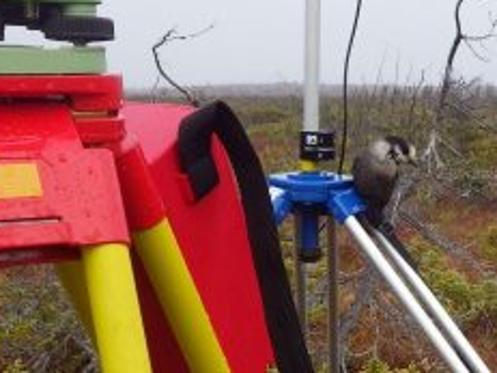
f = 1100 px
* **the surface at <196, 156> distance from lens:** 1.88 metres
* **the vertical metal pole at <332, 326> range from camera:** 2.42 metres
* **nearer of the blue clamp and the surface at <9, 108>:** The surface at <9, 108>
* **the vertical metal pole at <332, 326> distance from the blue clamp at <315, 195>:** 0.43 metres
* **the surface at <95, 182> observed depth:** 1.40 metres
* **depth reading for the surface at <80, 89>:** 1.51 metres
